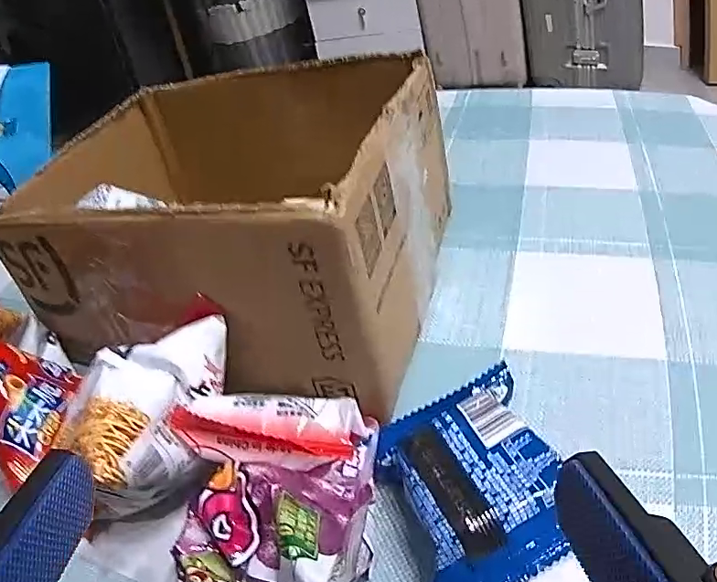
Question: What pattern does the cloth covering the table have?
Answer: It has a checked pattern of pale blue-green and white.

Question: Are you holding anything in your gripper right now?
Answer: No, my gripper is open and isn't holding anything.

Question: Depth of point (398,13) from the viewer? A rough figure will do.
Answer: 162cm

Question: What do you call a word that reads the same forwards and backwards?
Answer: A palindrome

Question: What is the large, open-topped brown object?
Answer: A cardboard box

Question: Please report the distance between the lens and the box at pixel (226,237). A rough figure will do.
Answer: 17cm

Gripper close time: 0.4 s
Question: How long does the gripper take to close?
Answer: 0.4 seconds

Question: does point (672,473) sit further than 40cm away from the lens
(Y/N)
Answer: N

